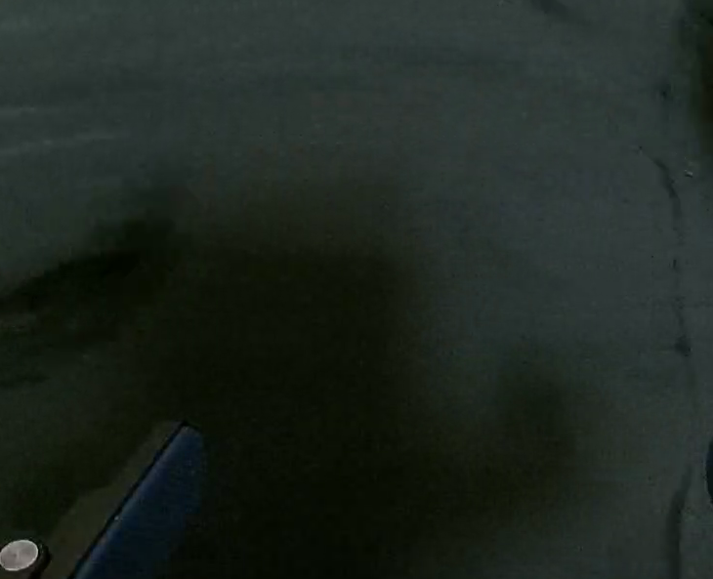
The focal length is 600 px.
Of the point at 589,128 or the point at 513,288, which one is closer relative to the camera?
the point at 513,288

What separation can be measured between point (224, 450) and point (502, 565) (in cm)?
8.9

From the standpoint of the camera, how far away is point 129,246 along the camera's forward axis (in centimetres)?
16.8

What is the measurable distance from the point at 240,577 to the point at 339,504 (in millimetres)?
36

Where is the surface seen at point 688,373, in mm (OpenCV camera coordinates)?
(125, 34, 204)

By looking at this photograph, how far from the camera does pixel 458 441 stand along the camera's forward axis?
0.18 m

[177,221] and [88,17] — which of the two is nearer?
[177,221]

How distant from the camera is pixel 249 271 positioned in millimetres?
178

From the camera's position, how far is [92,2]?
21.5 centimetres

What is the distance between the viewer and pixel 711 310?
221mm

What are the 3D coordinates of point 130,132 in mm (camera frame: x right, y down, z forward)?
(-74, -48, 179)

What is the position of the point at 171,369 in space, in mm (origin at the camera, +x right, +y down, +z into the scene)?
(-53, 23, 164)

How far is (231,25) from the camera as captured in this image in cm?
21.3

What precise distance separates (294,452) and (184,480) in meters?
0.06

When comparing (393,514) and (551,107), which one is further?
(551,107)

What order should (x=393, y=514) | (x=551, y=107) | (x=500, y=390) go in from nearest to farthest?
(x=393, y=514)
(x=500, y=390)
(x=551, y=107)

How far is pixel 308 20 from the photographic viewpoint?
221 millimetres

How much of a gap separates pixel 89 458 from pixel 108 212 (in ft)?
0.23

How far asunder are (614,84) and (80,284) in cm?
25.1

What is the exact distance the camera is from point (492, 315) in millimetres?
197

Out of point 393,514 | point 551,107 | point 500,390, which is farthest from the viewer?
point 551,107

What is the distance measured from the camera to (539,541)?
172mm

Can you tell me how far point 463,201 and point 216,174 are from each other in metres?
0.09
